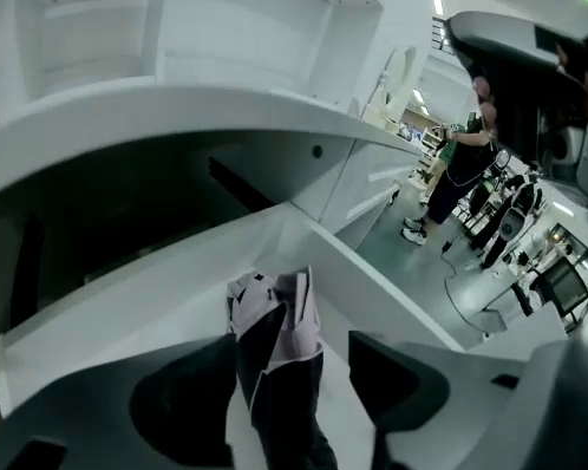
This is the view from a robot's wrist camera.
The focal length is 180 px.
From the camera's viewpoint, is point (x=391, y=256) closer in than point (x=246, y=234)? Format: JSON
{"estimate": false}
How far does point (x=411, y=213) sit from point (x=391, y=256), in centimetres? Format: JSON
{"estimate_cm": 112.0}
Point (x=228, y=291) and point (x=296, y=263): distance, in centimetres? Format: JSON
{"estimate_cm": 9.3}
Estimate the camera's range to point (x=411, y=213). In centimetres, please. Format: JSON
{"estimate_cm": 204.8}
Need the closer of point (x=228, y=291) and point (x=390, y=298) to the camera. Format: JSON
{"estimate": "point (x=390, y=298)"}
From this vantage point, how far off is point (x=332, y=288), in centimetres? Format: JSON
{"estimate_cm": 20.4}
